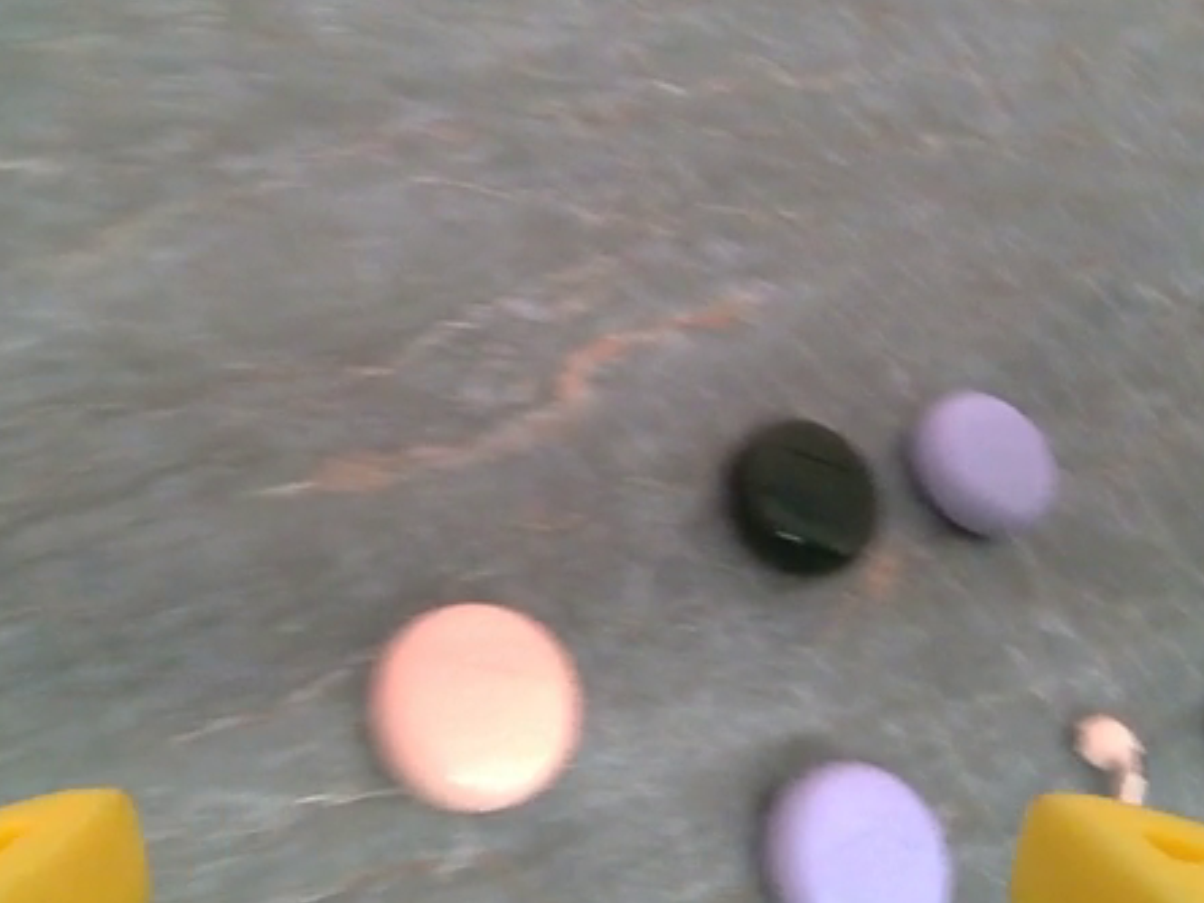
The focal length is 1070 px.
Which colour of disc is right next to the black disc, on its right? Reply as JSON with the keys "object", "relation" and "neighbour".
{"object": "lavender disc", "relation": "next to", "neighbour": "black disc"}
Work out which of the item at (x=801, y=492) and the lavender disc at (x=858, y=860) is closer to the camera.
The lavender disc.
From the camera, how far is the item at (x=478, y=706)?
24.9 cm.
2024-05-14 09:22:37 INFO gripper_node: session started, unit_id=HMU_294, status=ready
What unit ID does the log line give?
HMU_294
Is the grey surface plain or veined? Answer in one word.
Veined
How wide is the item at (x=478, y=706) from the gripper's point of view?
5.1 cm.
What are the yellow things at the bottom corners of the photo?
They look like the tips of the gripper's fingers.
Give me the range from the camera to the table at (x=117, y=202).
30.1 cm.
